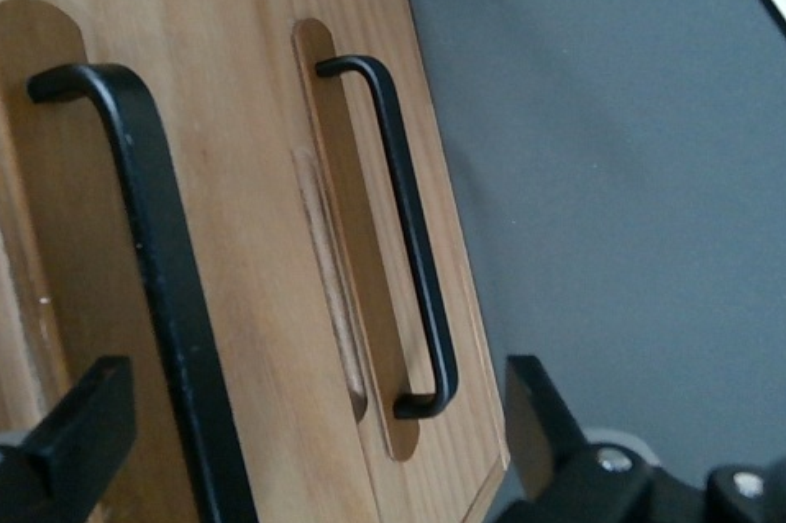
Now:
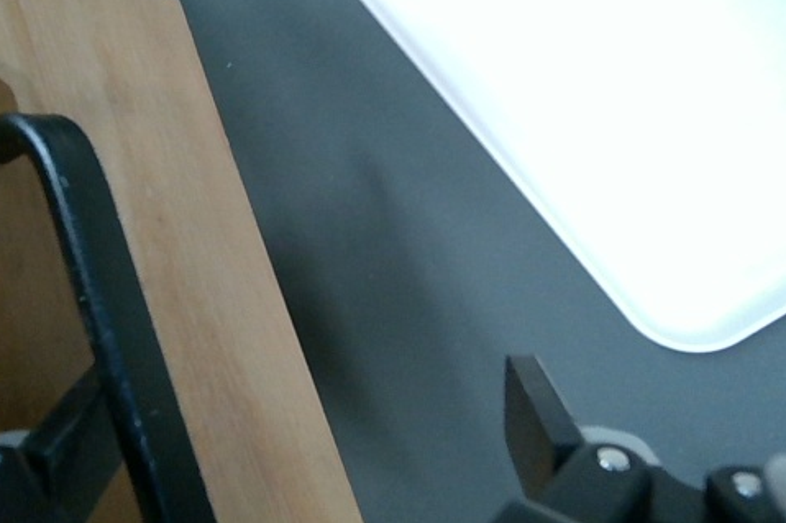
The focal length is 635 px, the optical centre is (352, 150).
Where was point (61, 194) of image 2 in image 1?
moved
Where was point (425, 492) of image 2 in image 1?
[615, 401]
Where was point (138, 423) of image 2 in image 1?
on the gripper
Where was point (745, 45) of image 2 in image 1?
out of view
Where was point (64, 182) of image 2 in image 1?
moved
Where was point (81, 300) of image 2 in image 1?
on the gripper
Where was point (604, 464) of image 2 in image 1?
on the gripper
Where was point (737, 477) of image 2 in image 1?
on the gripper
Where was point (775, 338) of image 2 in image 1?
out of view
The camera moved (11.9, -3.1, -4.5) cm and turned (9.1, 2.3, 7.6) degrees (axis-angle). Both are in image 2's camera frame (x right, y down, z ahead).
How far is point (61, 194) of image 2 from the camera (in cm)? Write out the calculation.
Same point in image 1: it moved, so can't triangulate
Estimated depth ≈ 12.5 cm
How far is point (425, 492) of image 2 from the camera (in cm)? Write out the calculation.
Same point in image 1: (615, 401)
Lens distortion: small
With the camera's turn undone = (615, 401) rotated by (-9.1, -2.3, -7.6) degrees = (643, 481)
Disparity in x = 643 - 425 = 218 px
Pixels from centre = 643 - 352 = 291 px
Depth = (focal length * move right - pixels from centre * move ahead) / disparity = (635 * 11.9 - 291 * (-4.5)) / 218 = (7556.5 - (-1309.5)) / 218 = 8866 / 218 = 40.7 cm
